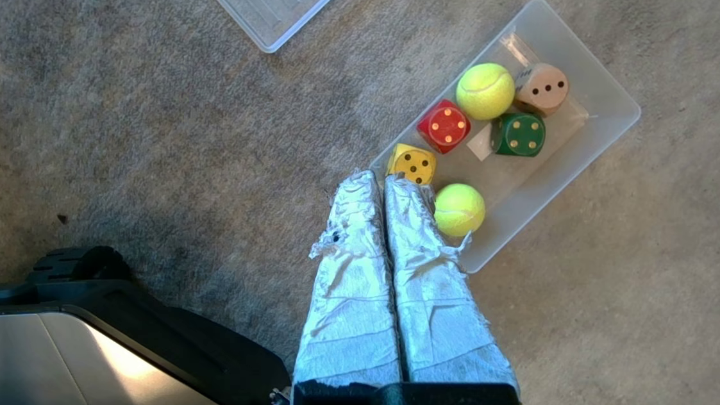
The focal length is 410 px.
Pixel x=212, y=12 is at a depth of 50.8 centimetres.
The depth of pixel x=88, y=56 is 51.0 centimetres.
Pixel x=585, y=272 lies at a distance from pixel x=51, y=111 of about 74.5 centimetres.
